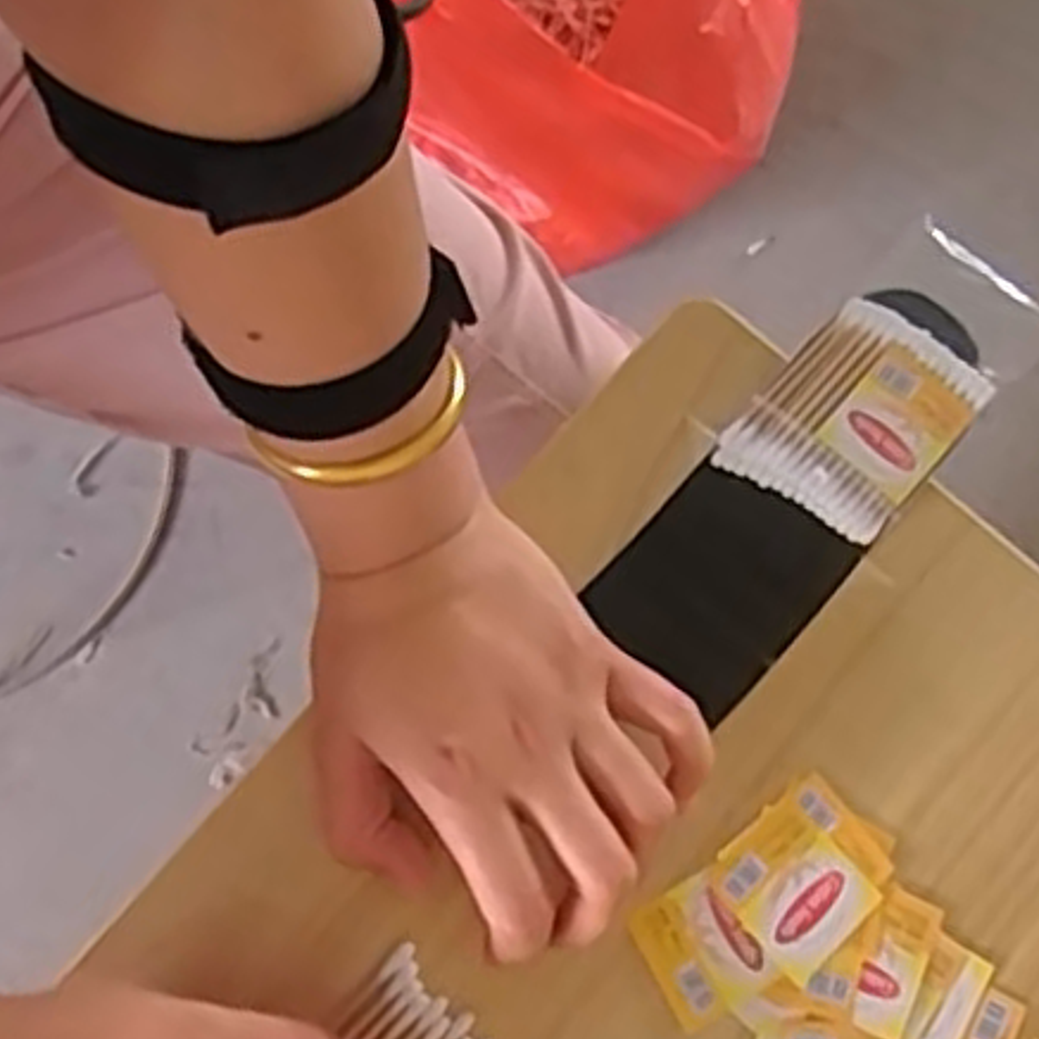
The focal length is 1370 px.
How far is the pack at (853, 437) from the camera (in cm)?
47.0
